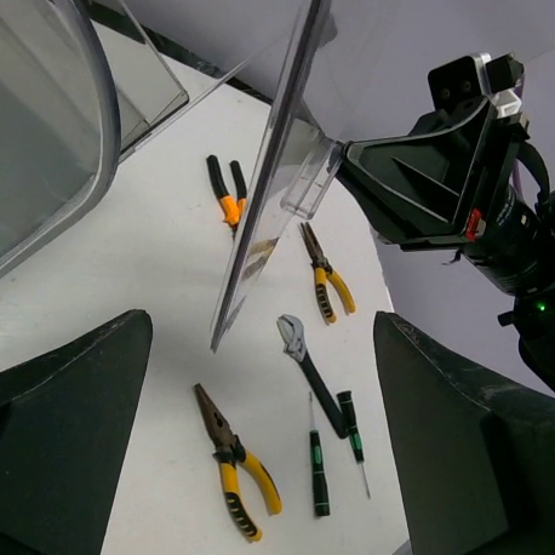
the yellow pliers at (230, 452) distance along gripper axis (cm) ... 7.8
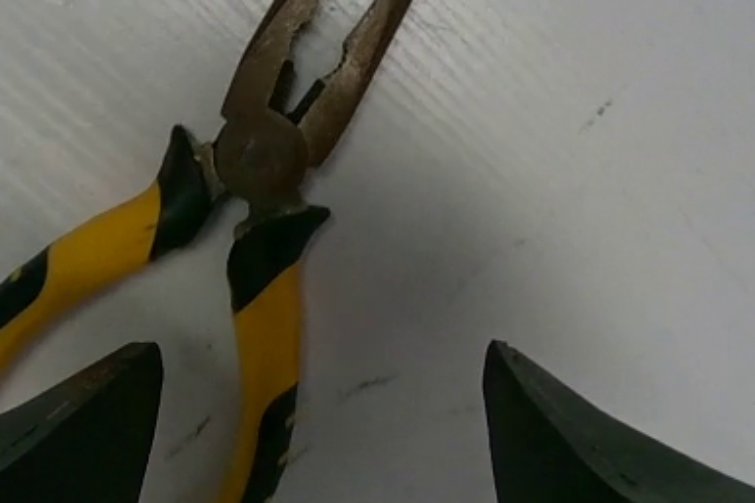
the orange-handled pliers distance along gripper axis (cm) ... 3.4
